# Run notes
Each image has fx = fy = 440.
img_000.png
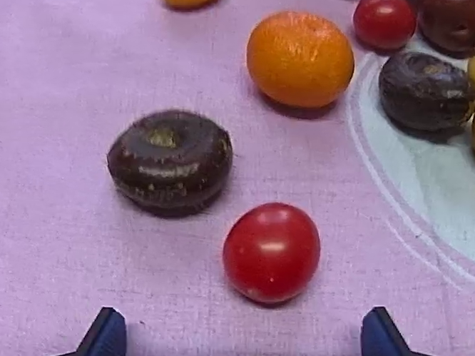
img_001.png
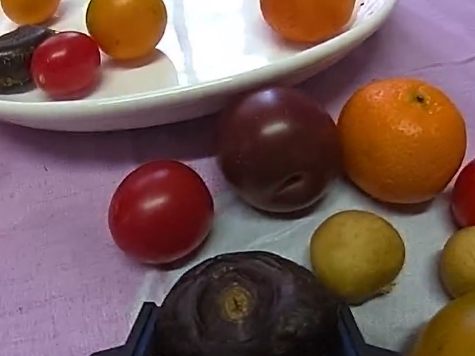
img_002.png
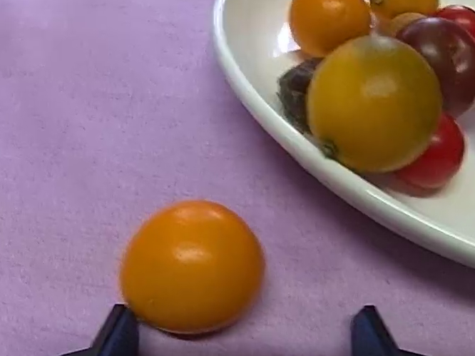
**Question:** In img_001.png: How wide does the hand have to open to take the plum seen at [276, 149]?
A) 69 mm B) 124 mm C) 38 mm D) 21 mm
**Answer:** C

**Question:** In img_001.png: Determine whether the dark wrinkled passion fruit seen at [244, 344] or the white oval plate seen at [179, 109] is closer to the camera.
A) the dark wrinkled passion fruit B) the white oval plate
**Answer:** A

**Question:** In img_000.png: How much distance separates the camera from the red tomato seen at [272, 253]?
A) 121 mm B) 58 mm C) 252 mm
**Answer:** A

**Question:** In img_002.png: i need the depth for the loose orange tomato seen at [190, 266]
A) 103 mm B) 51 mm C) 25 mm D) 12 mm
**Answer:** A

